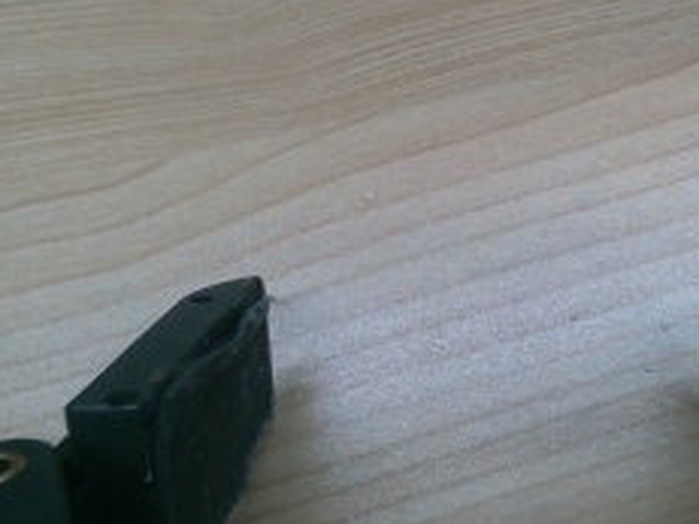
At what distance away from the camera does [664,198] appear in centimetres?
11.9

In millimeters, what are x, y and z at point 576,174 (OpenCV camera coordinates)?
(44, -17, 125)

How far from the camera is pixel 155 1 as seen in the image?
16.2 centimetres

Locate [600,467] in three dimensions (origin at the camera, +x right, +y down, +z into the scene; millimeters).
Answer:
(39, 32, 96)

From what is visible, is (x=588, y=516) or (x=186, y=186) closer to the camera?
(x=588, y=516)

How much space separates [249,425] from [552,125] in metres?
0.086

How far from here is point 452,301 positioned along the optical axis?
0.374ft

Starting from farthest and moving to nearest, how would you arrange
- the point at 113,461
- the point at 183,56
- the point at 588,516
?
the point at 183,56
the point at 588,516
the point at 113,461

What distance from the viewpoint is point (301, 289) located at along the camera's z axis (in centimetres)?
11.8

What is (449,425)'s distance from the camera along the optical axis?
10.3 centimetres

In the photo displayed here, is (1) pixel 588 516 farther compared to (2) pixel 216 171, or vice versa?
(2) pixel 216 171

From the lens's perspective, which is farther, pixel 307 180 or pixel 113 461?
pixel 307 180

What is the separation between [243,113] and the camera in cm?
14.1

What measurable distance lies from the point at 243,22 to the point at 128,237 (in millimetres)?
59

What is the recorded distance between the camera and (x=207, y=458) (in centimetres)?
7.4

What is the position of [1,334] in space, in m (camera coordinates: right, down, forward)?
(-0.059, 0.013, 0.120)

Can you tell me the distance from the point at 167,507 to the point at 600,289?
3.11 inches

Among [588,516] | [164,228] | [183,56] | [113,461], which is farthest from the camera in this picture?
[183,56]

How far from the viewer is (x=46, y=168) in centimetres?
13.9

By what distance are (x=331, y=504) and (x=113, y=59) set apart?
0.108 metres

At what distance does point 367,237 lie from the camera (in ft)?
0.401

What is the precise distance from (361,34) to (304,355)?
0.077 meters
